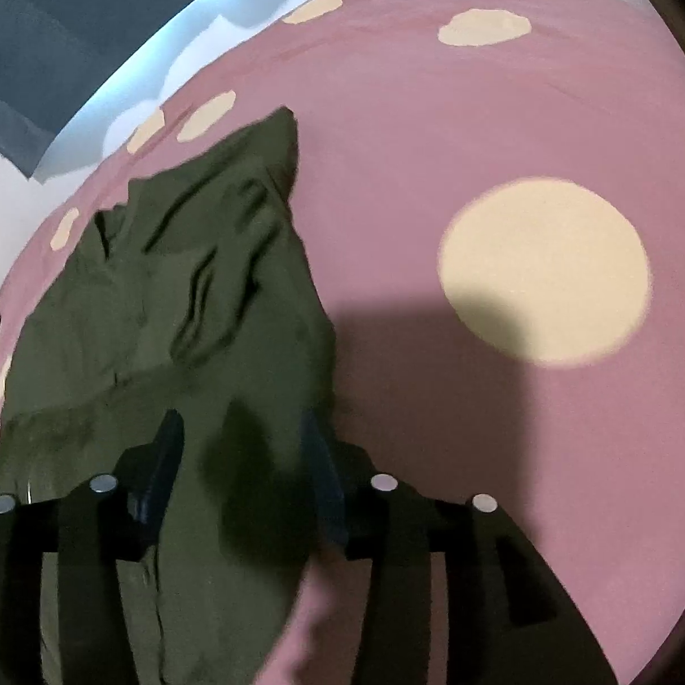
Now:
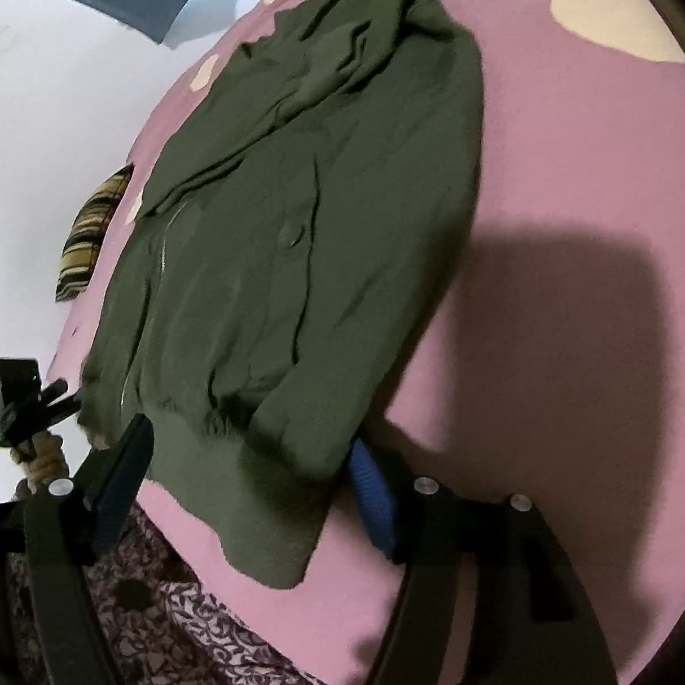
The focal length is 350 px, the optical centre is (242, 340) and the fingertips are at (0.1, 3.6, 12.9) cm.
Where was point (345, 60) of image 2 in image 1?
[184, 323]
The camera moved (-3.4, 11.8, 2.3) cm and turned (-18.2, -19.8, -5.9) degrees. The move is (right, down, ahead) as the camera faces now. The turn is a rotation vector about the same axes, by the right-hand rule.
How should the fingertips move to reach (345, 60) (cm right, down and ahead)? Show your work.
In image 1: (184, 323)
Lens distortion: too large to triangulate
Depth by eye ~ 16.3 cm
Right of the camera ~ 6.6 cm
Down from the camera ~ -18.0 cm
From the fingertips = (right, down, depth) - fingertips = (6.6, -18.0, 16.3) - (0.1, 3.6, 12.9) = (6.5, -21.6, 3.4) cm
Between the fingers? no
